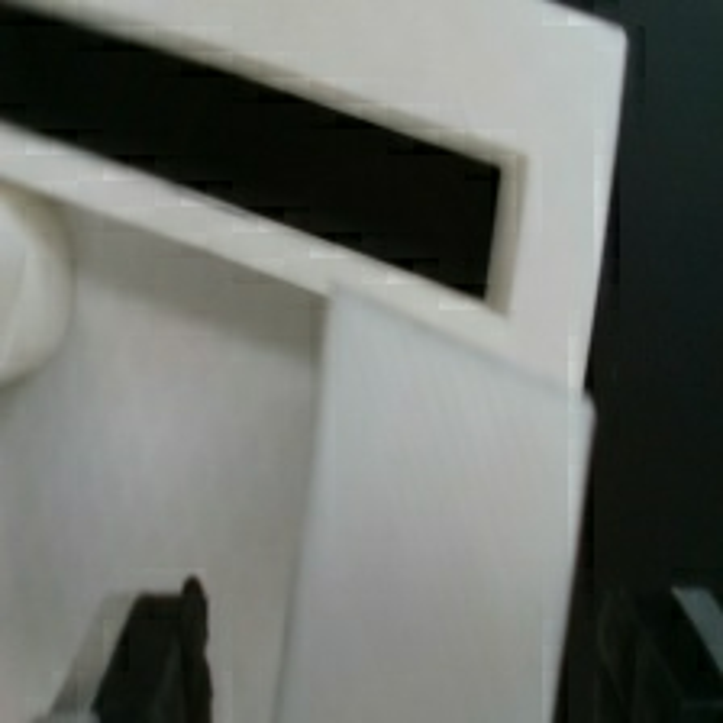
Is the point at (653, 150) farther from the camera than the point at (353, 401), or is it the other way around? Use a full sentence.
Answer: Seen from the camera, of the point at (653, 150) and the point at (353, 401) the further one is the point at (653, 150).
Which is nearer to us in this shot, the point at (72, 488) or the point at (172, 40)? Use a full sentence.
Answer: Of the point at (72, 488) and the point at (172, 40), the shallower in depth is the point at (172, 40).
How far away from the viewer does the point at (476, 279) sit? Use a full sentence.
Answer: Measured from the camera, the point at (476, 279) is 15.5 centimeters away.
